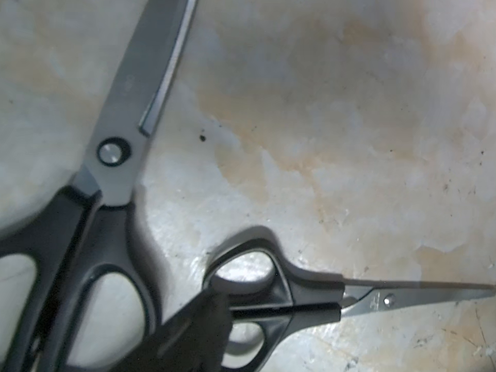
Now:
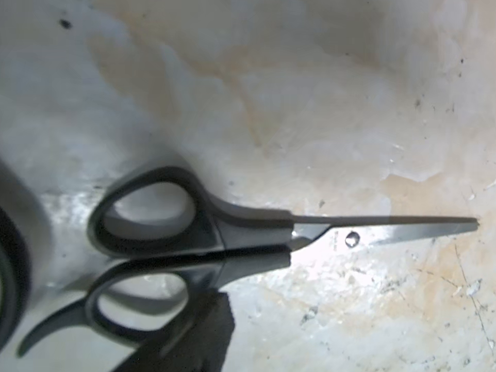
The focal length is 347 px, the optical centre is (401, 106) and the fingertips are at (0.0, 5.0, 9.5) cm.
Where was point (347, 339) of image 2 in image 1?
out of view
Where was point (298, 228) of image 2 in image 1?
[348, 289]
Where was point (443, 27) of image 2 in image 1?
[467, 127]
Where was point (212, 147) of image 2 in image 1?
[289, 223]
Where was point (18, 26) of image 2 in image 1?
[174, 141]
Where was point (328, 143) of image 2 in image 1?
[373, 220]
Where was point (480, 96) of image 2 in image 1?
out of view
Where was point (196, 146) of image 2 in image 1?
[278, 223]
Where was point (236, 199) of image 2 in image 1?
[302, 264]
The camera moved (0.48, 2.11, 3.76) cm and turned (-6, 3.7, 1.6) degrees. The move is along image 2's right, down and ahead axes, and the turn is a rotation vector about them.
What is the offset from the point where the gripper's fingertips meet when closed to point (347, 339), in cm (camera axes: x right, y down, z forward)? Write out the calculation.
Same point in image 1: out of view, so can't triangulate
Depth ≈ 15.3 cm
Right of the camera ≈ -2.4 cm
Down from the camera ≈ 9.6 cm
From the fingertips = (right, down, depth) - fingertips = (-2.4, 9.6, 15.3) - (0.0, 5.0, 9.5) = (-2.4, 4.6, 5.8) cm
Between the fingers? no
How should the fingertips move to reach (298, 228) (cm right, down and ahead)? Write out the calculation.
Same point in image 1: (348, 289)
Lens distortion: small
Without the rotation = (348, 289) rotated by (6, -3.7, -1.6) degrees = (332, 248)
Disparity in x = 332 - 298 = 34 px
Pixels from centre = 332 - 401 = -69 px
Depth = (focal length × move right - pixels from centre × move ahead) / disparity = (347 × 0.48 - (-69) × 3.76) / 34 = (166.56 - (-259.44)) / 34 = 426 / 34 = 12.5 cm
Right of the camera ≈ -3.7 cm
Down from the camera ≈ 4.1 cm
From the fingertips = (right, down, depth) - fingertips = (-3.7, 4.1, 12.5) - (0.0, 5.0, 9.5) = (-3.7, -0.9, 3.0) cm
Between the fingers? no
